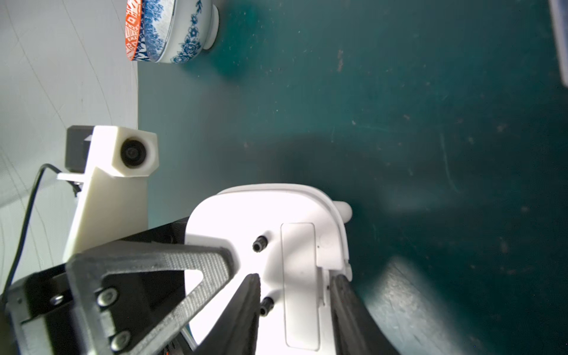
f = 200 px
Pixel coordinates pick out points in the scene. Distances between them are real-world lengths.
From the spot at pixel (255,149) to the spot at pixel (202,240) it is 10 cm.
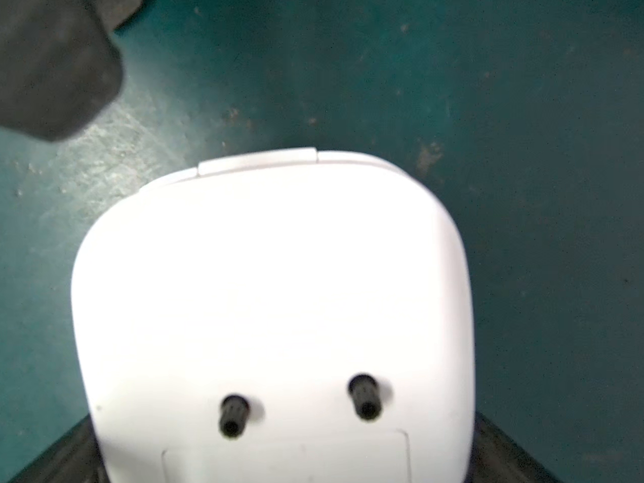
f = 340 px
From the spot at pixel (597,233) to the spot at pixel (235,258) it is 12 cm.
